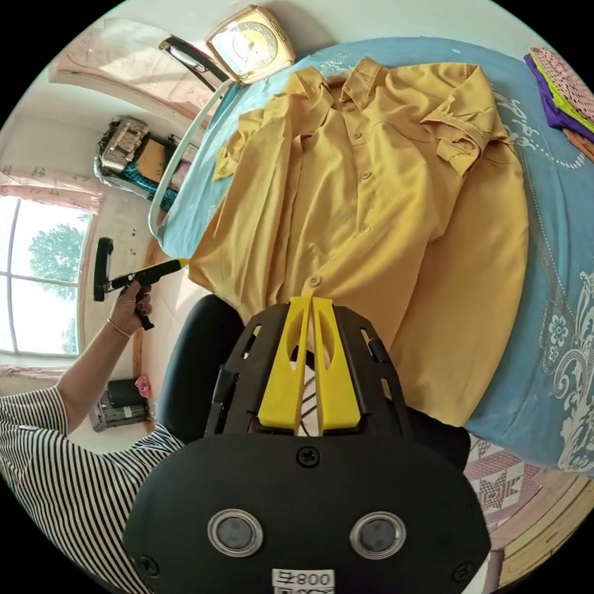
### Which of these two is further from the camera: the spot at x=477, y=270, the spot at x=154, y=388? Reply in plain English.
The farther one is the spot at x=154, y=388.

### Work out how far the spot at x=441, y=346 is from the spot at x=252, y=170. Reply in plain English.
Just about 42.7 cm.

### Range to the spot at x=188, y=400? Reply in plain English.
About 30.4 cm from the camera.

